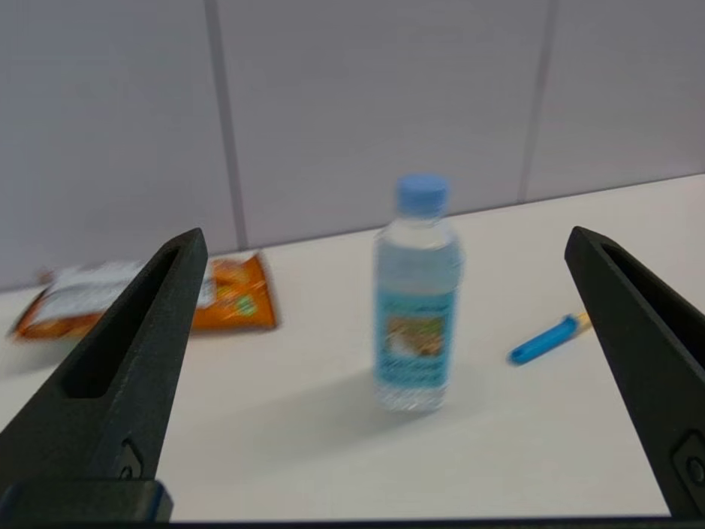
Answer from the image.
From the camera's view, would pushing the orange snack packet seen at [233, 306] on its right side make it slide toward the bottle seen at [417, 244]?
No
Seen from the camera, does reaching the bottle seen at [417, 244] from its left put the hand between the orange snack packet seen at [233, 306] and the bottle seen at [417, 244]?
Yes
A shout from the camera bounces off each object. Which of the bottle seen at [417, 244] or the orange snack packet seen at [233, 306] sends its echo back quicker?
The bottle
